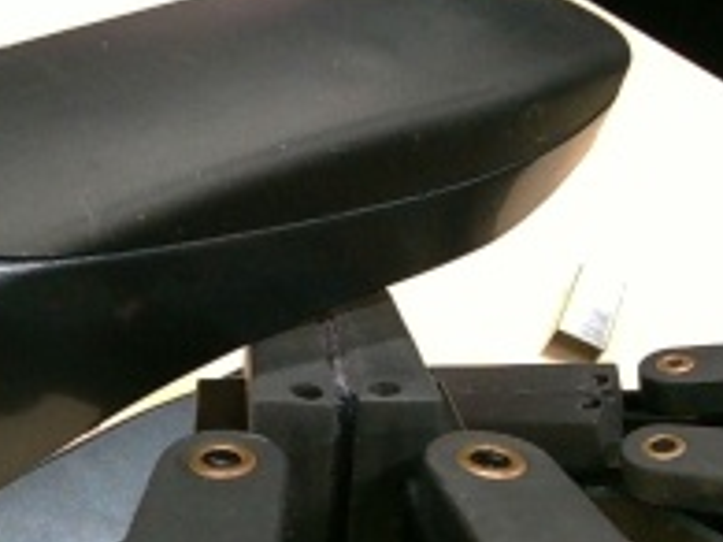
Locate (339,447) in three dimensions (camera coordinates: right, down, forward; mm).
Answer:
(-2, 18, 80)

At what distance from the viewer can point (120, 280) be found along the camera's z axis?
2.54 inches

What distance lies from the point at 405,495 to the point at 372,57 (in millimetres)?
45

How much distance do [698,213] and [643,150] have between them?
4.0 centimetres

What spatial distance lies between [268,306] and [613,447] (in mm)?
49

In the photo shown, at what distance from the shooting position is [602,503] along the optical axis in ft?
0.314

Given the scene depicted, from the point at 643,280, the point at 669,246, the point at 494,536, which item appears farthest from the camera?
the point at 669,246

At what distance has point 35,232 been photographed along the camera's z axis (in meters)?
0.059

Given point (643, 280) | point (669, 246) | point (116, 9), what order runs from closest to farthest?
point (643, 280) < point (669, 246) < point (116, 9)

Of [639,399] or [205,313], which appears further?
[639,399]

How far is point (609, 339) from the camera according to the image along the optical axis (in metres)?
0.209

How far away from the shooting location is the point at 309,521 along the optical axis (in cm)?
7.9

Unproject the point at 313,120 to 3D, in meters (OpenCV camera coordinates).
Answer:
(-0.005, -0.014, 0.076)

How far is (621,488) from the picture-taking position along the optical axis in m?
0.096

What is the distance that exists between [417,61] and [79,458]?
8.4 centimetres

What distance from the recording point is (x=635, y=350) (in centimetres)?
22.2

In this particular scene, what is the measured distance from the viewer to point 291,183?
73 mm

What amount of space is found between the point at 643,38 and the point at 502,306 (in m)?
0.271

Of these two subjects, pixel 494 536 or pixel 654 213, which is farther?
pixel 654 213

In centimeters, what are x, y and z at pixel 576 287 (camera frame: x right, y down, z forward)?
(5.7, 0.5, 22.8)

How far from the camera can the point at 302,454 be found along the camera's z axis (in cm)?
7.9

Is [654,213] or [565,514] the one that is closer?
[565,514]

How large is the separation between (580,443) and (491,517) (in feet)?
0.119
